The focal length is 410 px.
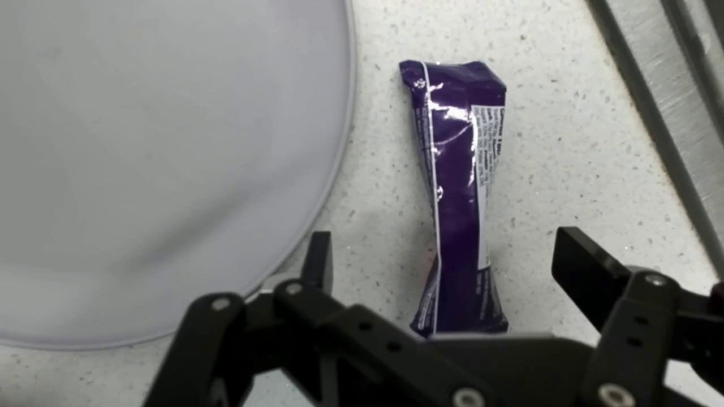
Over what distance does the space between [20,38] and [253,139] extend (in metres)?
0.102

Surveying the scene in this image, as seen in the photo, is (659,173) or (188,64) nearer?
(188,64)

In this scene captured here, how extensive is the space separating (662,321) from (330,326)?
0.236 feet

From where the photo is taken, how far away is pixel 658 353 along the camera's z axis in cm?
7.9

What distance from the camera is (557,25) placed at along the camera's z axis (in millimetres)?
185

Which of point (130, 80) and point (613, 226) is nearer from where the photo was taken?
point (130, 80)

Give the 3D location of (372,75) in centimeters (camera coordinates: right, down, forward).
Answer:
(0.3, -5.6, 18.7)

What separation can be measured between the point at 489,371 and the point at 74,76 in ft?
0.646

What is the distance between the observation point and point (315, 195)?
0.188 m

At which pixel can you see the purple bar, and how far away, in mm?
(459, 181), 173 mm

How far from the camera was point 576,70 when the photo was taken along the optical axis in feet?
0.626

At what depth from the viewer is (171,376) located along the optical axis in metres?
0.081

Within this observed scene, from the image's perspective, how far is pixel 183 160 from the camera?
18.8 centimetres

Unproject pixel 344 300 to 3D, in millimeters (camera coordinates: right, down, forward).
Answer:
(-11, 53, 216)

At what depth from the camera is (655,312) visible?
9.3 cm

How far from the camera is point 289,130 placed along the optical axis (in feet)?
0.605

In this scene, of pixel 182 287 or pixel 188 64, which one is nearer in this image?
pixel 188 64

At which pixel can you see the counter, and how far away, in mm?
(566,141), 199 mm

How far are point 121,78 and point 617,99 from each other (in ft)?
0.738
